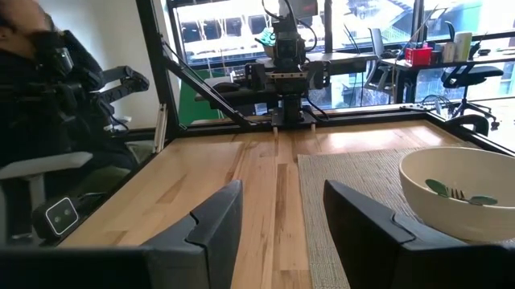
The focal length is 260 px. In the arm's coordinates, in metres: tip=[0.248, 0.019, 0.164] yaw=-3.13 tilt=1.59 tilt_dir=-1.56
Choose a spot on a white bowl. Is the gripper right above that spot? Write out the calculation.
White bowl: pixel (476, 171)
Spot straight below the gripper: below the image
Offset right in the image ≈ 0.271 m
Offset up in the image ≈ 0.226 m
Image right, in the arm's axes = (cos(yaw), sin(yaw)) = (cos(-3.13), sin(-3.13)) = (-1.000, -0.012)
Image up, in the arm's axes = (-sin(yaw), cos(yaw)) = (0.012, -1.000)
Move = offset right × image right + offset up × image up = 0.271 × (-1.000, -0.012) + 0.226 × (0.012, -1.000) = (-0.268, -0.229) m
Target = tip + move = (0.248, 0.019) + (-0.268, -0.229) = (-0.020, -0.210) m
Distance to move = √((-0.268)² + (-0.229)²) = 0.353 m
Lined up (within 0.02 m)? 0.353 ≥ 0.02, so no
